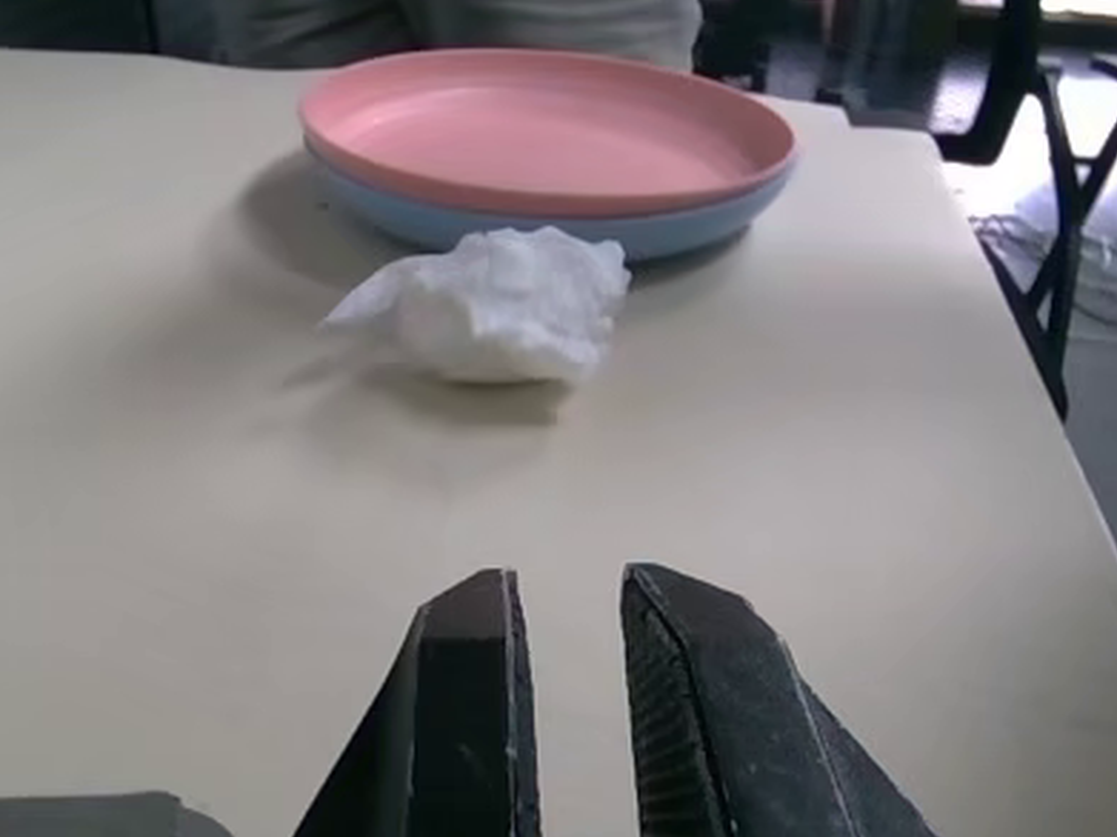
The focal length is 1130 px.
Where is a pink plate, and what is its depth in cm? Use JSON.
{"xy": [544, 135], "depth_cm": 49.2}
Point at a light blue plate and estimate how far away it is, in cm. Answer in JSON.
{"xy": [412, 221], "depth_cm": 37.9}
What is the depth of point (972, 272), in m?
0.400
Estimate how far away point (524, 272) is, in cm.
30.5
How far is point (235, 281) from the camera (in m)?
0.390
